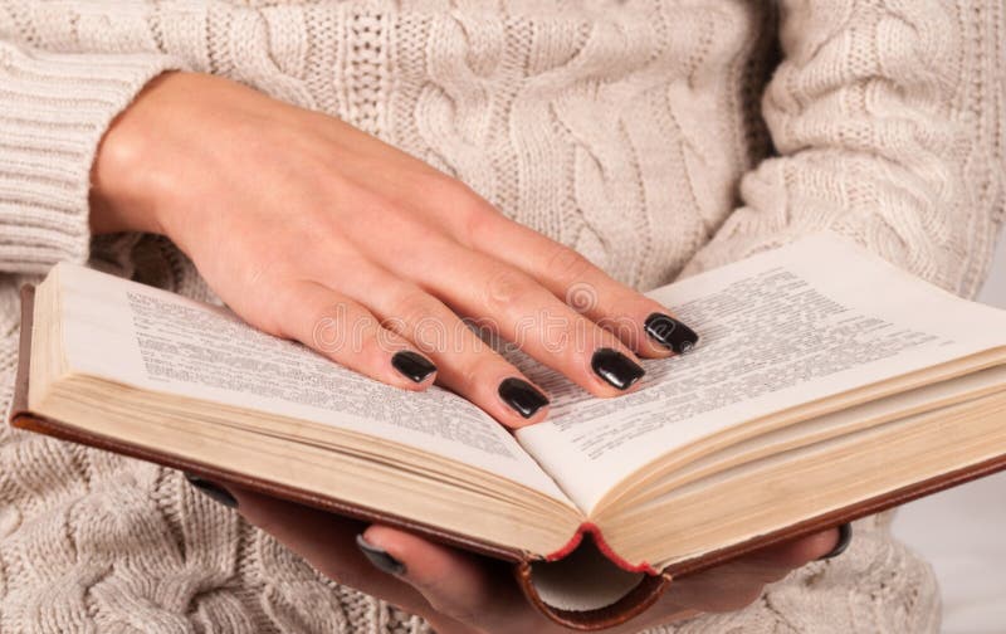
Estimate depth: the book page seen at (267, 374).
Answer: The camera is 38.5 cm from the book page seen at (267, 374).
